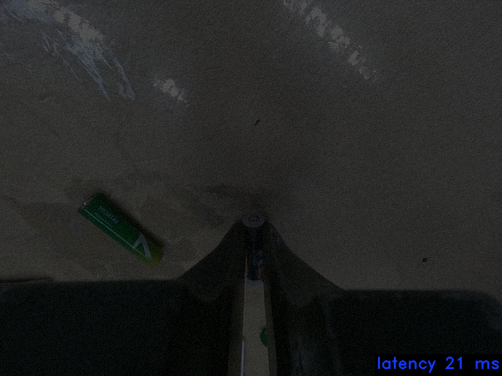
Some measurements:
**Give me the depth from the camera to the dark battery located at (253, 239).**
14.0 cm.

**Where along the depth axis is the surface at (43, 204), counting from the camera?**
13.5 cm.

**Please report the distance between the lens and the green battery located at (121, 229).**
13.6 cm.

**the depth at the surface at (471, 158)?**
13.4 cm.

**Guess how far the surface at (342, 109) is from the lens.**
11.8 cm.

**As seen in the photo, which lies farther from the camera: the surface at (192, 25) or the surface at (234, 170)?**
The surface at (234, 170).

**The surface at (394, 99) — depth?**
11.7 cm.

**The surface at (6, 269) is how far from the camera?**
15.7 cm.

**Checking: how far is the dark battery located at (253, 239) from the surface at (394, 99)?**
8.2 cm.

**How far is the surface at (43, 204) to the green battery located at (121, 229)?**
3.6 cm.

